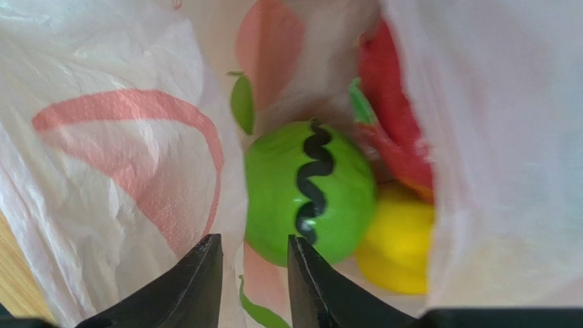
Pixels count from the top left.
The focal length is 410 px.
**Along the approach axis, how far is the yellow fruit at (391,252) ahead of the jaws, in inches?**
1.6

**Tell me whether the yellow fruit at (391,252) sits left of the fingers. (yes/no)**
No

